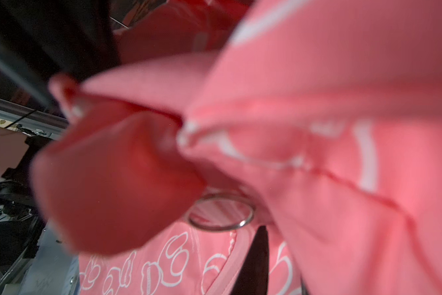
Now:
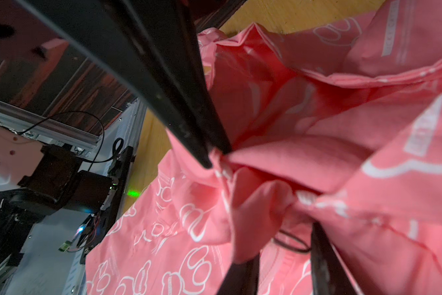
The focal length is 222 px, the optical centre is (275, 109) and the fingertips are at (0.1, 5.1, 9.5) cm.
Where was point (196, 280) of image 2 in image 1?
[173, 270]
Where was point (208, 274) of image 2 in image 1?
[185, 263]
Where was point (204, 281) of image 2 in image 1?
[181, 271]
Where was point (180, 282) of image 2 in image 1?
[159, 272]
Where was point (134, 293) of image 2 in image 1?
[120, 284]
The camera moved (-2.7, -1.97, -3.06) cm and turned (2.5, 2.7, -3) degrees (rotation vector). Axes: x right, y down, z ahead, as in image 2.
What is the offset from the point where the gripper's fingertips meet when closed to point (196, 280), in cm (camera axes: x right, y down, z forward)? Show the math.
In image 1: (173, 270)
Lens distortion: small
Corrected for the turn = (173, 270) rotated by (-2.5, -2.7, 3) degrees = (147, 283)
Shift in x = 147 - 196 = -49 px
Pixels from centre = 147 - 275 = -128 px
Depth = (focal length × move right - pixels from centre × move ahead) / shift = (222 × (-2.7) - (-128) × (-3.06)) / (-49) = (-599.4 - 391.68) / (-49) = -991.08 / (-49) = 20.2 cm
Right of the camera ≈ -7.3 cm
Down from the camera ≈ 14.5 cm
From the fingertips = (right, down, depth) - fingertips = (-7.3, 14.5, 20.2) - (0.1, 5.1, 9.5) = (-7.4, 9.4, 10.7) cm
Would the fingertips close on that exact spot? no
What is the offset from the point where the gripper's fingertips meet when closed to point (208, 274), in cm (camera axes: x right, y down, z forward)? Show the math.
In image 1: (185, 263)
Lens distortion: small
Corrected for the turn = (185, 263) rotated by (-2.5, -2.7, 3) degrees = (161, 276)
Shift in x = 161 - 208 = -47 px
Pixels from centre = 161 - 275 = -114 px
Depth = (focal length × move right - pixels from centre × move ahead) / shift = (222 × (-2.7) - (-114) × (-3.06)) / (-47) = (-599.4 - 348.84) / (-47) = -948.24 / (-47) = 20.2 cm
Right of the camera ≈ -6.2 cm
Down from the camera ≈ 14.0 cm
From the fingertips = (right, down, depth) - fingertips = (-6.2, 14.0, 20.2) - (0.1, 5.1, 9.5) = (-6.3, 8.9, 10.7) cm
Would the fingertips close on that exact spot? no
